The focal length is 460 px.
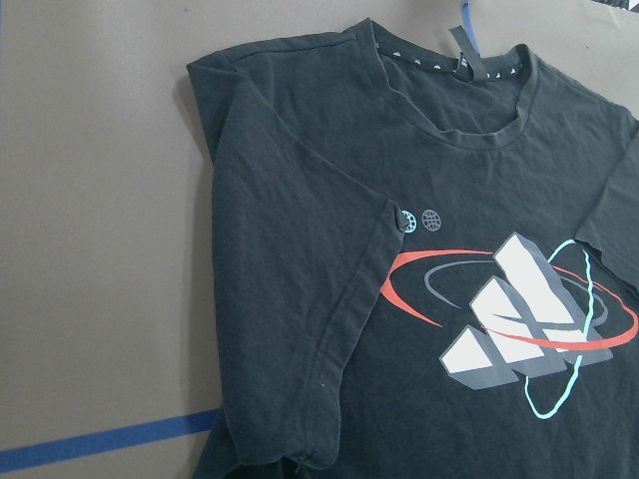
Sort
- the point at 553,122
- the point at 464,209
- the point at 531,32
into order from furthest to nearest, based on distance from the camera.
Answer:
the point at 531,32 → the point at 553,122 → the point at 464,209

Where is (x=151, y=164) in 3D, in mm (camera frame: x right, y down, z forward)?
(-107, -49, 293)

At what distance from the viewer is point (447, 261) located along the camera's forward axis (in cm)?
35.3

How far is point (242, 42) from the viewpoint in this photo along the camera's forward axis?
1.165 ft

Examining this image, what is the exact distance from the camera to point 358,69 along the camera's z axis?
380 millimetres

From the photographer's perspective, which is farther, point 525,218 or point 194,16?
point 525,218

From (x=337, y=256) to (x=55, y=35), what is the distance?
232mm

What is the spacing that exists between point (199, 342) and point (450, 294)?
0.18 m

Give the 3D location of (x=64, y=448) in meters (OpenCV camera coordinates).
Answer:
(-0.125, 0.101, 0.226)

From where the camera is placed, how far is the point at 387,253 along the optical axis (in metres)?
0.33

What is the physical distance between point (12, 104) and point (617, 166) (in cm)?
52.8

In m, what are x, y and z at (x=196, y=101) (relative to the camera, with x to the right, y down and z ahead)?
(-0.086, -0.098, 0.322)

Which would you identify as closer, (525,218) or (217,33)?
(217,33)

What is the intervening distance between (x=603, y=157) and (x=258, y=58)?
36.6 cm

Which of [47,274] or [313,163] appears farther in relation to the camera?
[313,163]

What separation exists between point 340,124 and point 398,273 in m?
0.12

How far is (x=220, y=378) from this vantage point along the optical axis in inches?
10.44

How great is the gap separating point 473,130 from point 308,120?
0.16m

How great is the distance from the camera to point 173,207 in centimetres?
29.0

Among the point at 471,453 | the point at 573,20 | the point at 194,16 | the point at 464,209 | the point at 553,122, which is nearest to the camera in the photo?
the point at 471,453

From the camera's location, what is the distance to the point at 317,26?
389 mm

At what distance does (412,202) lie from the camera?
0.36 meters

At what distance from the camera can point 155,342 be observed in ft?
0.85
